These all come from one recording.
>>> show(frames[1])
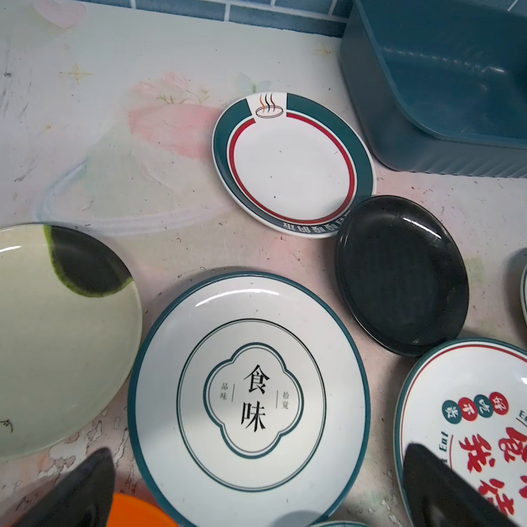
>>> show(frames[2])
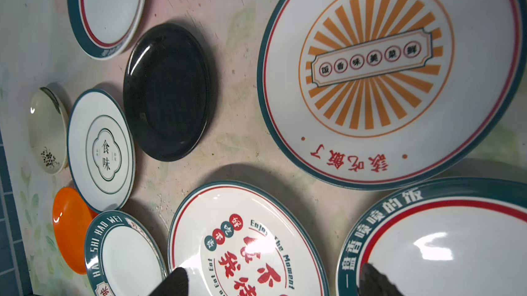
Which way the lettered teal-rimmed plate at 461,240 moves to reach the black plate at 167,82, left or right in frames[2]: left.
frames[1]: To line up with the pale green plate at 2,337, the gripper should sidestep left.
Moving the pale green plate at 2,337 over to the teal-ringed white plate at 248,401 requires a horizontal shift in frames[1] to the right.
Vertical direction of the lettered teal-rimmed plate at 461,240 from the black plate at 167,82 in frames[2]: down
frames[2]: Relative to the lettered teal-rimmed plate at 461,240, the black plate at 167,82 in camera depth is farther.
